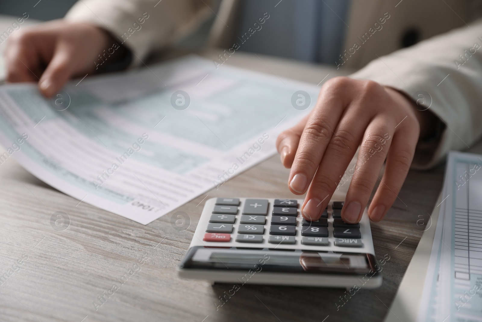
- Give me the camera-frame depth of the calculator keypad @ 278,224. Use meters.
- About 0.294 m.
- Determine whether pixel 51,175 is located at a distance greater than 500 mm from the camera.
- no
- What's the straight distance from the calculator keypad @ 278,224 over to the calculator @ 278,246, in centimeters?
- That's roughly 2.2 cm.
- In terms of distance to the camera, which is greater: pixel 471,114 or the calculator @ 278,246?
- It's pixel 471,114.
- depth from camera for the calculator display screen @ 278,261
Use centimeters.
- Somewhere near 25.9 cm.
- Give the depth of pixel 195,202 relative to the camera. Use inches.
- About 13.6 in.
